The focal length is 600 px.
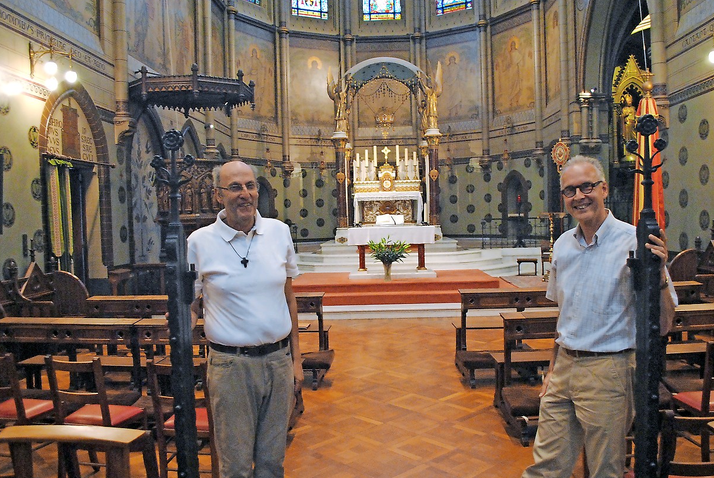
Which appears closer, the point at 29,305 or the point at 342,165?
the point at 29,305

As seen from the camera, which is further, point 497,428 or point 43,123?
point 43,123

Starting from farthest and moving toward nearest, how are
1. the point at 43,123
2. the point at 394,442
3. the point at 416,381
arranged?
the point at 43,123, the point at 416,381, the point at 394,442

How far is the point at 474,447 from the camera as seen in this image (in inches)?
178

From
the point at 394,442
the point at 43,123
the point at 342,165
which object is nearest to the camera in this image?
the point at 394,442

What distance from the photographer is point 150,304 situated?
6833mm

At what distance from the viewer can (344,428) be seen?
16.4ft

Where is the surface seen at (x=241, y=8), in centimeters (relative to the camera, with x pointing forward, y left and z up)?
(2023, 388, 774)

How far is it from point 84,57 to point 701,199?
10.5m

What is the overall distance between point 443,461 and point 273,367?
6.51 feet

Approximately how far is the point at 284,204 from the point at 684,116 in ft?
45.6

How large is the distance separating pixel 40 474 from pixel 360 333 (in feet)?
17.6

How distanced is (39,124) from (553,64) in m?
14.8

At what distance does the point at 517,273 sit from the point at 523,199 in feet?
20.0

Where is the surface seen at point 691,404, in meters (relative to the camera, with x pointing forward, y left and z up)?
(3.89, -2.19, -1.08)

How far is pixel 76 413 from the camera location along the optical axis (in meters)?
3.99

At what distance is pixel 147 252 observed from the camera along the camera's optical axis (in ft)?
41.7

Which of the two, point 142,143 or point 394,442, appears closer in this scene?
point 394,442

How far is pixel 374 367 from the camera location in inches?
275

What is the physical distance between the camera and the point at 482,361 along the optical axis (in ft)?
19.9

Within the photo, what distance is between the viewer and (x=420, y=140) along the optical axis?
21.7 m

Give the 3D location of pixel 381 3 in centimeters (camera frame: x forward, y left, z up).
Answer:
(2322, -97, 911)

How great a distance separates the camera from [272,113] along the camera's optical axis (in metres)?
21.5
